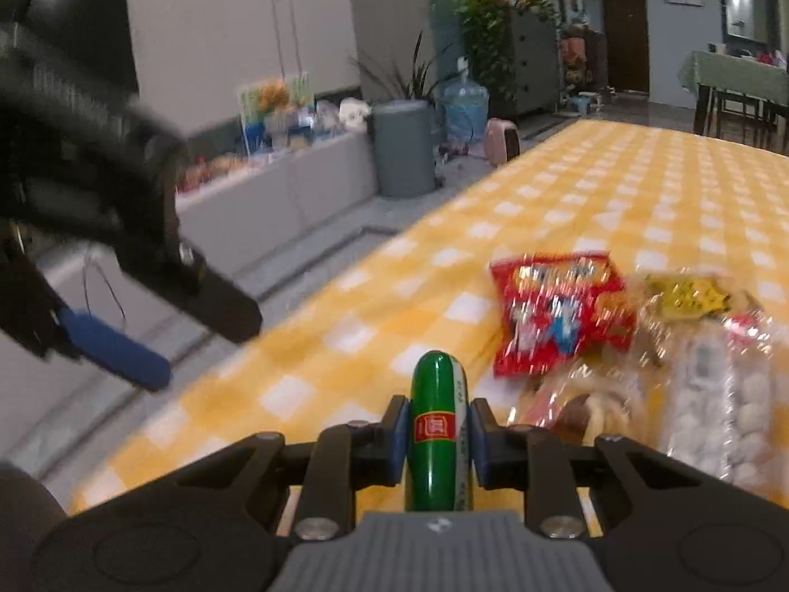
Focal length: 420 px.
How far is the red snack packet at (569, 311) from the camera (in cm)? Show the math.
Actual size ≈ 7.4 cm
Edge pixels: (502, 316), (633, 308)
Size in the image = √((633 − 502)² + (316 − 308)²) = 131 px
Depth = focal length × actual size / size in the image = 420 × 7.4 / 131 = 23.7 cm
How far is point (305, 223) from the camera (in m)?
1.48
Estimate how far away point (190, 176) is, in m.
1.21
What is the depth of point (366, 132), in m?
1.61
